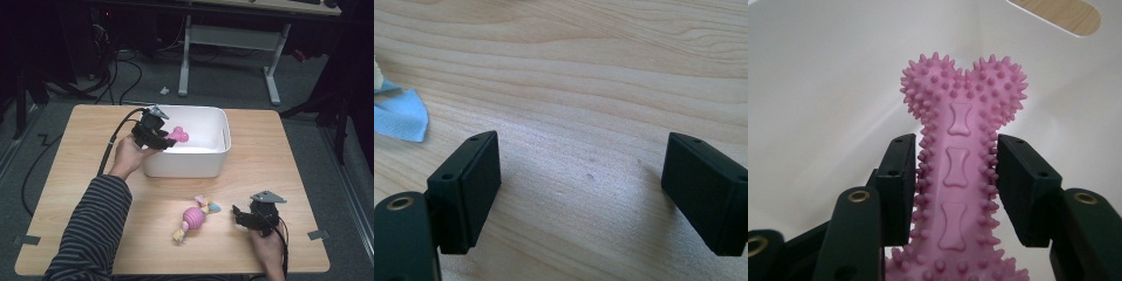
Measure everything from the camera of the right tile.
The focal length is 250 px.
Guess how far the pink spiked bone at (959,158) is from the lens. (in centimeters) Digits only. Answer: 8.4
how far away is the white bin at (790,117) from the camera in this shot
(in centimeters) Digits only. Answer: 16.9
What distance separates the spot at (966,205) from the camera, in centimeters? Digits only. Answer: 7.8
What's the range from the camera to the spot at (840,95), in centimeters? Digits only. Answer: 19.6
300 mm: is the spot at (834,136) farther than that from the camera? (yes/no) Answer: No.
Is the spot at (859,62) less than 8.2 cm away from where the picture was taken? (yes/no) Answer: No.
